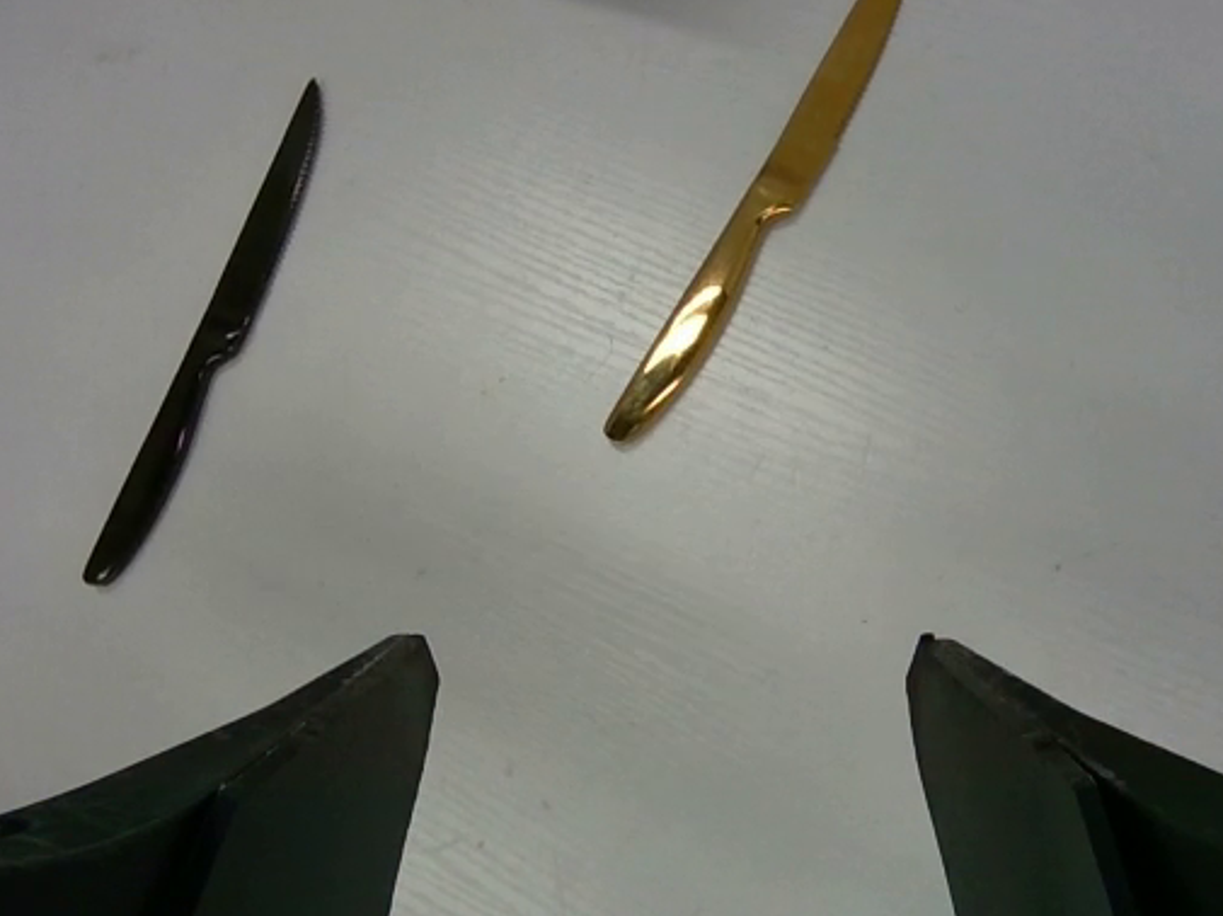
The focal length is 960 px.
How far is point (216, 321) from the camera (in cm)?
36.8
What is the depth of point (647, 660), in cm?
32.1
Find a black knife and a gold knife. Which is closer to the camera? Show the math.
Black knife: pixel (250, 267), depth ≈ 37.0 cm
Gold knife: pixel (805, 151), depth ≈ 33.5 cm
Depths: 33.5 < 37.0
Closer to the camera: gold knife
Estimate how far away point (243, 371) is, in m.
0.368
